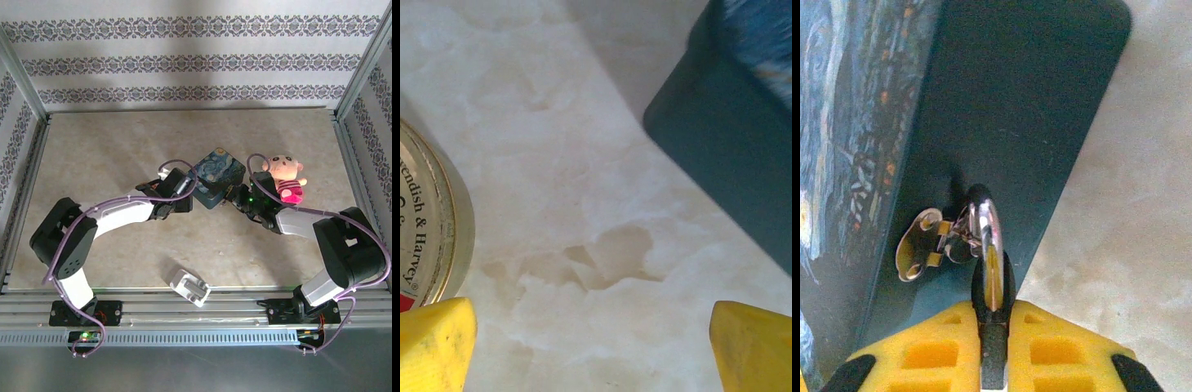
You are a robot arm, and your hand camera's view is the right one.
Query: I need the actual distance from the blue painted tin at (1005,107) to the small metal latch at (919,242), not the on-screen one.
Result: 0.043m
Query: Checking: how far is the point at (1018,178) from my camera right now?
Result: 0.104m
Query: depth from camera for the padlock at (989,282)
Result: 0.082m
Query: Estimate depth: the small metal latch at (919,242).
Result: 0.087m
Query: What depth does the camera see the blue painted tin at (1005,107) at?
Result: 0.086m
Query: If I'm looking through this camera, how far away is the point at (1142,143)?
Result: 0.108m
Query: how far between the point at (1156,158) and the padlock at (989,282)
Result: 0.068m
